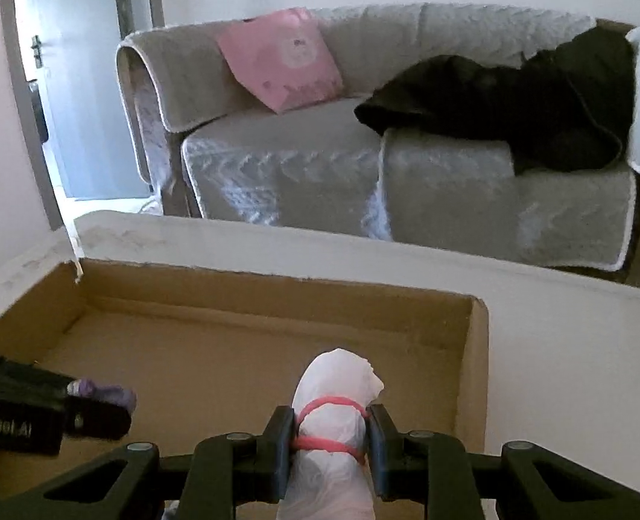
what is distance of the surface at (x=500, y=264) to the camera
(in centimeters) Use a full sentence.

Looking through the camera, the surface at (x=500, y=264) is about 36.4 cm away.

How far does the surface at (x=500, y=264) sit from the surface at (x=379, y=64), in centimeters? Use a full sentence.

Between the surface at (x=379, y=64) and the surface at (x=500, y=264), the distance is 125.9 cm.

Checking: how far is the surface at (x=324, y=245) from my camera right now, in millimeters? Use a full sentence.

The camera is separated from the surface at (x=324, y=245) by 420 mm.

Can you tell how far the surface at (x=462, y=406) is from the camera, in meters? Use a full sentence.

From the viewpoint of this photo, the surface at (x=462, y=406) is 0.195 m away.

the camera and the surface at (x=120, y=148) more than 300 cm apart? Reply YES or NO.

NO

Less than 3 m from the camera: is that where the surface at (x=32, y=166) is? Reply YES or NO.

YES

